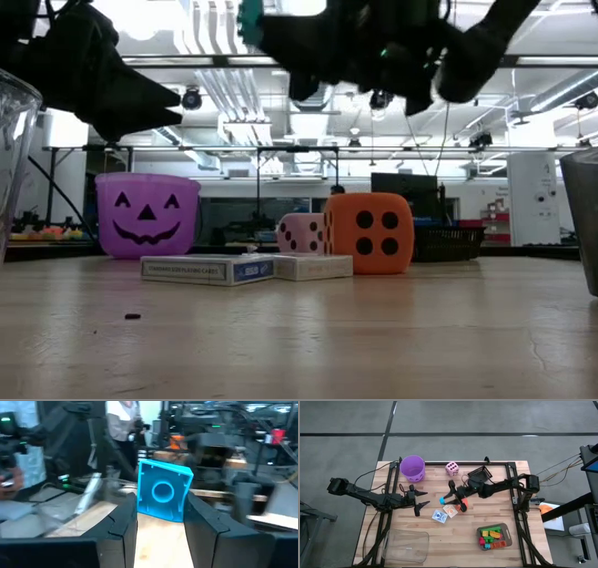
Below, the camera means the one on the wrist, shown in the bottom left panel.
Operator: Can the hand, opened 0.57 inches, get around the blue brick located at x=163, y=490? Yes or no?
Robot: no
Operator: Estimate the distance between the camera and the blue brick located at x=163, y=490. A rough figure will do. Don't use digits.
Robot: four inches
